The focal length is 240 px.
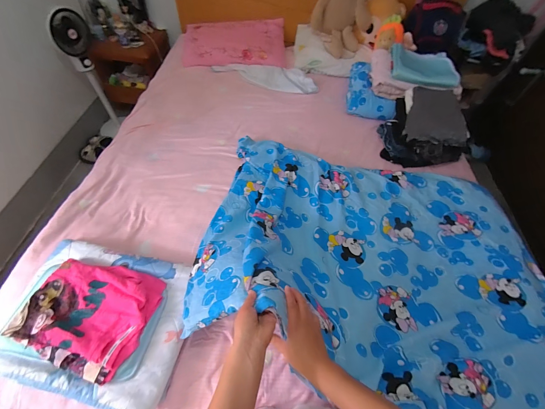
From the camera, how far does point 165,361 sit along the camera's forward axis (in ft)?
2.105

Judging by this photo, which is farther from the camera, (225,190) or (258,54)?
(258,54)

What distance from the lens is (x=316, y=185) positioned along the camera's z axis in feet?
3.227

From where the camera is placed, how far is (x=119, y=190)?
3.340 ft

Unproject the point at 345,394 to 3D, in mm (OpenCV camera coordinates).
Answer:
(110, 285, 361)

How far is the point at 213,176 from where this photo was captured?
1.086 m

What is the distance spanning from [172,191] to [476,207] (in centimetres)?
128.8

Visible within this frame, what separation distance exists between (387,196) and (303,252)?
1.467 ft

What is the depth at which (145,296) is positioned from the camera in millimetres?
686

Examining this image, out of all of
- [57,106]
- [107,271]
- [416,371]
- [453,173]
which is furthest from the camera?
[57,106]

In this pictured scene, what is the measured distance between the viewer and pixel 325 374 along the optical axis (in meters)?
0.389

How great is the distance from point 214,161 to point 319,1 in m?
1.205

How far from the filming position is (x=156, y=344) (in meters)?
0.653

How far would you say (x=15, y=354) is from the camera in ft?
1.982

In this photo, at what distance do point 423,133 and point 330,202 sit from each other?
0.564 metres

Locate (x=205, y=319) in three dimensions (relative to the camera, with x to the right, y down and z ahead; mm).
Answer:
(-149, 255, 536)

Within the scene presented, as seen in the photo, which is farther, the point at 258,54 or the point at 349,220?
the point at 258,54

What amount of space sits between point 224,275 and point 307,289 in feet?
0.819

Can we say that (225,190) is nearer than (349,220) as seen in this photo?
No

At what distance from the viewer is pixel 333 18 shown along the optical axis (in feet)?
4.808

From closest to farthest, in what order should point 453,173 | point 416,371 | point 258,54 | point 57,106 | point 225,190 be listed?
point 416,371
point 225,190
point 453,173
point 258,54
point 57,106

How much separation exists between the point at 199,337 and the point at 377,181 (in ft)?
2.950

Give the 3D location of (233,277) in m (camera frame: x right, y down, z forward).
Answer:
(-0.090, 0.168, 0.558)
